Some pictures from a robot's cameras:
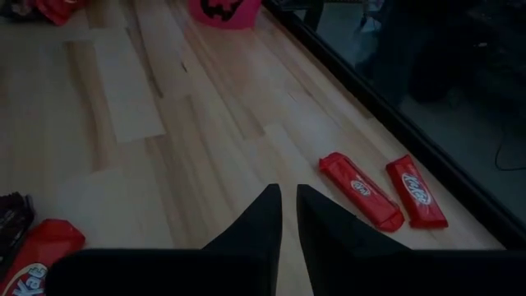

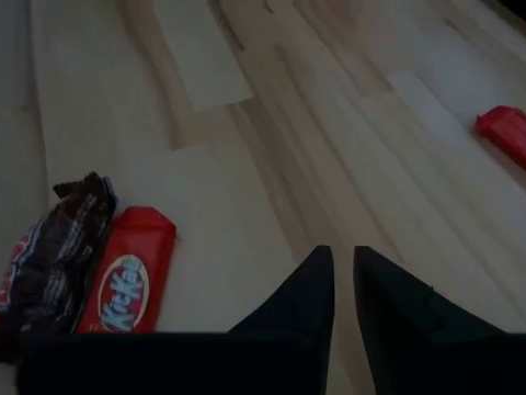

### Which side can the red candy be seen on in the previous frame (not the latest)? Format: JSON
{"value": "right"}

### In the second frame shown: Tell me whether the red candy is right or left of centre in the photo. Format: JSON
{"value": "left"}

